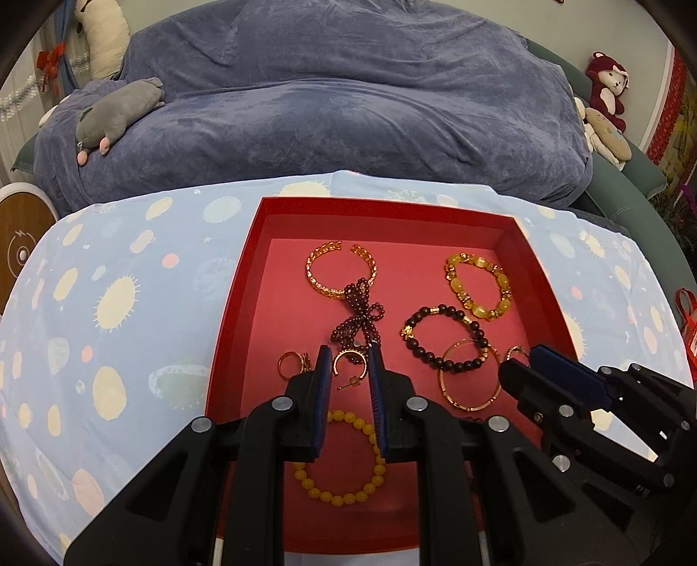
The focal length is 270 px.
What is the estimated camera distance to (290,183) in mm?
308

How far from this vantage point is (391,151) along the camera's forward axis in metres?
0.667

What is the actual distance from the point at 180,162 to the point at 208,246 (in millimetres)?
577

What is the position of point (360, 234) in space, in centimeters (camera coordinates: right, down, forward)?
(1.1, -4.4, 24.5)

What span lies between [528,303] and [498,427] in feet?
0.604

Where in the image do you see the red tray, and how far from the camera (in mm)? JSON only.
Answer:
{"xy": [231, 314], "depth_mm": 153}

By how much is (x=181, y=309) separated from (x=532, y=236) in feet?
1.307

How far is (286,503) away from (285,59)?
1.184 m

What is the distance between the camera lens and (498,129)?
0.674m

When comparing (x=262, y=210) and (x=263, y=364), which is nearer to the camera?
(x=263, y=364)

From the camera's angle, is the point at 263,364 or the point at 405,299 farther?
the point at 405,299

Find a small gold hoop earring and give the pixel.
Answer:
(347, 362)

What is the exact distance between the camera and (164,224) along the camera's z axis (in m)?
0.257

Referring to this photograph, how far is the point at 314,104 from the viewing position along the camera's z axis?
2.057 ft

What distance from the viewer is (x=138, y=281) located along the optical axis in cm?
20.8

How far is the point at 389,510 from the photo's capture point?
0.396ft

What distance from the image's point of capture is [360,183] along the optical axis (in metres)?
0.315

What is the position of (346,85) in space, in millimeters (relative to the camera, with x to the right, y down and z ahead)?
(-10, -671, 730)

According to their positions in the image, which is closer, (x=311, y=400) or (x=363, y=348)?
(x=311, y=400)
